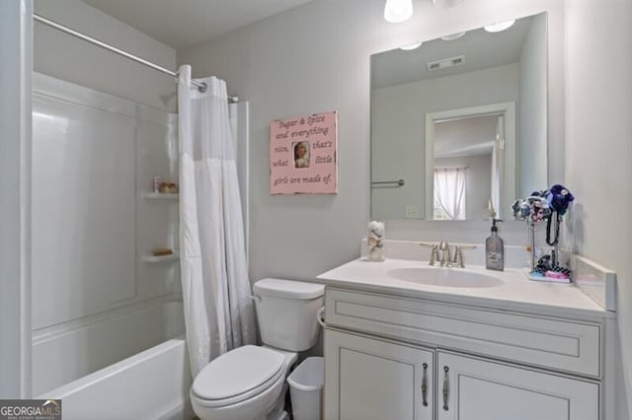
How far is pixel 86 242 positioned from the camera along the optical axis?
185 centimetres

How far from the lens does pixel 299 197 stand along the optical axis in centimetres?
191

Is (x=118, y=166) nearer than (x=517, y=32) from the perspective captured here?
No

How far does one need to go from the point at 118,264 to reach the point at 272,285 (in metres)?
1.08

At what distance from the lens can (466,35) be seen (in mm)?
1466

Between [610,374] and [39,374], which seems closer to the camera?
[610,374]

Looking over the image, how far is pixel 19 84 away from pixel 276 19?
2.02 m

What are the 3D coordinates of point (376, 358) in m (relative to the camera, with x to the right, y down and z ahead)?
(0.23, 0.57, 1.16)

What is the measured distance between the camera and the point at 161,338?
7.32ft

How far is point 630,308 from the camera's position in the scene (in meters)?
0.73

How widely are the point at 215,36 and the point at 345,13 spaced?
1.04 m

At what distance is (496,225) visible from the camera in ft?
4.67

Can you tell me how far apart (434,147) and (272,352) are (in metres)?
1.37

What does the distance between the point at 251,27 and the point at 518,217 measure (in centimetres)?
201

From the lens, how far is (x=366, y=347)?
1183 millimetres

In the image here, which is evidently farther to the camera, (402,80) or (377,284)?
(402,80)

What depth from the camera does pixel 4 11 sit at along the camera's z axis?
294 millimetres

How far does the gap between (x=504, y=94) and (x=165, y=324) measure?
103 inches

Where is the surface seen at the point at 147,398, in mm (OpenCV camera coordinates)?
(-828, 930, 1482)

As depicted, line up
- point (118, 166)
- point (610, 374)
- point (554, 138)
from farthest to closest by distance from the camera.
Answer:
point (118, 166) > point (554, 138) > point (610, 374)

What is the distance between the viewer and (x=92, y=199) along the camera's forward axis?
189 centimetres

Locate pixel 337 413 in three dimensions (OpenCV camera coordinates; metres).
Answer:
(0.09, 0.84, 1.24)

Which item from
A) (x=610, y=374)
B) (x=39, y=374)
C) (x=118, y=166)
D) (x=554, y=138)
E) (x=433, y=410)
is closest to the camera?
(x=610, y=374)
